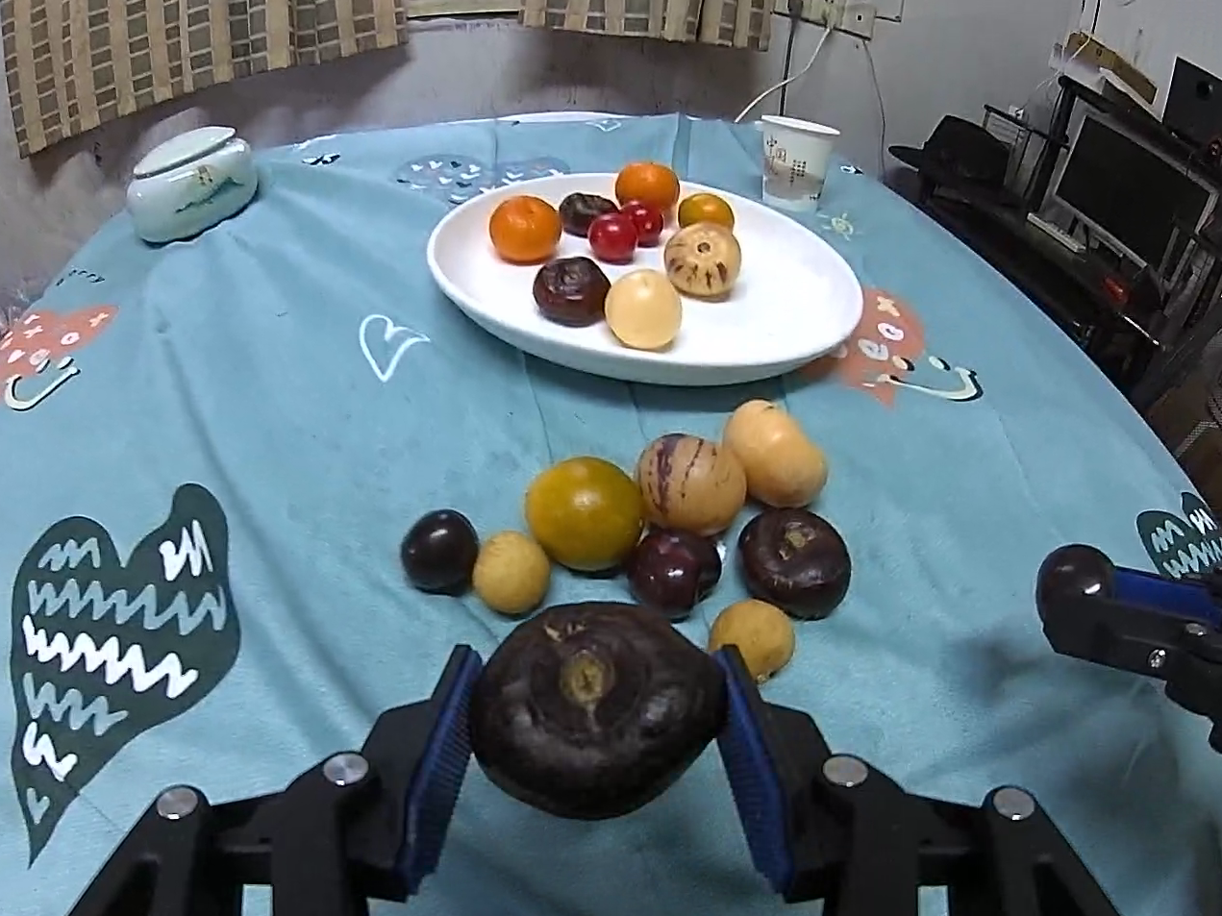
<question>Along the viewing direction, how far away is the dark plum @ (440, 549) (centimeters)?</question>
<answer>18.6 cm</answer>
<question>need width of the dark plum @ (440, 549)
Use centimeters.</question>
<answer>2.5 cm</answer>
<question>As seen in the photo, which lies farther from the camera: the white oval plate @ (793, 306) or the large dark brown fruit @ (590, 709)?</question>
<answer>the white oval plate</answer>
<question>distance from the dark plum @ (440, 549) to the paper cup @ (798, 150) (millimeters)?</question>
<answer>454 mm</answer>
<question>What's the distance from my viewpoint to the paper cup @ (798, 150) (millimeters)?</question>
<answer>419 mm</answer>
